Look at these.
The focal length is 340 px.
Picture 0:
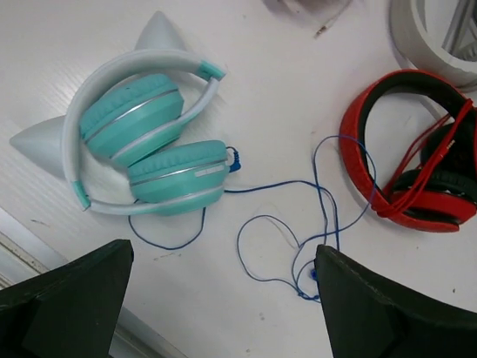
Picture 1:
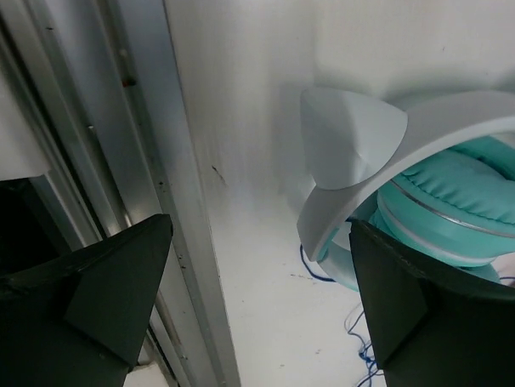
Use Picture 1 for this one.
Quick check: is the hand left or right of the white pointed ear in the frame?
left

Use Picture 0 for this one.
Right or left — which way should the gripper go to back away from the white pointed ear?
right

